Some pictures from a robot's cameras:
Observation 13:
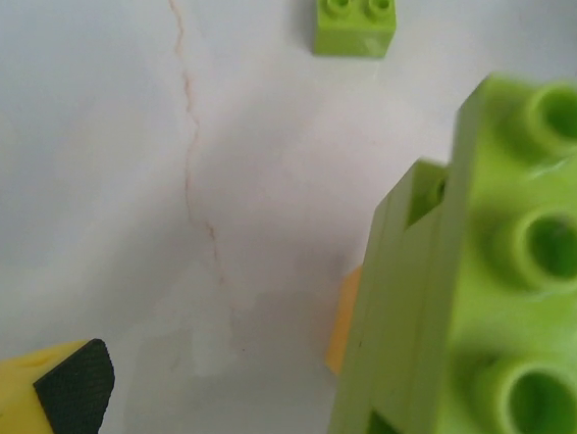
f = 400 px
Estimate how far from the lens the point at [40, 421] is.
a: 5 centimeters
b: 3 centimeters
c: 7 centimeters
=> c
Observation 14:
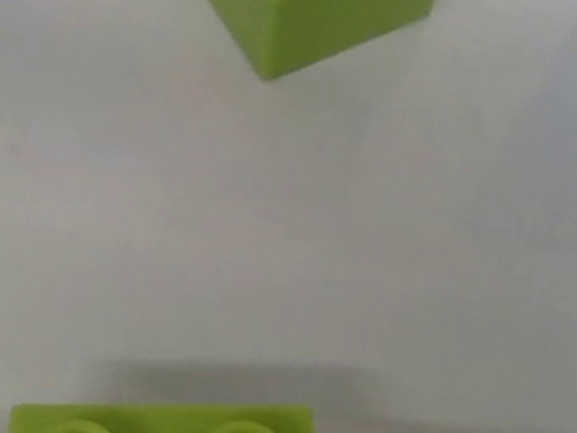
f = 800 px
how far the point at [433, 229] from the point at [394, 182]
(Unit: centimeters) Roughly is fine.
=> 1 centimeter
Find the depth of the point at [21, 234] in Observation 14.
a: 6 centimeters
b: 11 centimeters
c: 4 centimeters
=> b
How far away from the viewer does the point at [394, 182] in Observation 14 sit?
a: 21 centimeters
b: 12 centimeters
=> b
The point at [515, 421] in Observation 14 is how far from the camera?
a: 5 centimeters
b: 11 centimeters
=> b
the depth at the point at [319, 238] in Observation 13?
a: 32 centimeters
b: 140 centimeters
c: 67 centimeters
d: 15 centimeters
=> d
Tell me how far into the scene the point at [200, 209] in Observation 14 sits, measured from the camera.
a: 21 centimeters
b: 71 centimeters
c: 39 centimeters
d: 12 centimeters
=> d
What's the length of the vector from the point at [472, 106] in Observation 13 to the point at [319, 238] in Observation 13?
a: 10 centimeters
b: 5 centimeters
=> a
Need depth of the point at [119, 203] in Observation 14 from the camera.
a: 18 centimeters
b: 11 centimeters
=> b
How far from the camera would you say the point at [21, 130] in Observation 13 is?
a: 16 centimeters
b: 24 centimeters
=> a
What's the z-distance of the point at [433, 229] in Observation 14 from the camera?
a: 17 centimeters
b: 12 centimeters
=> b
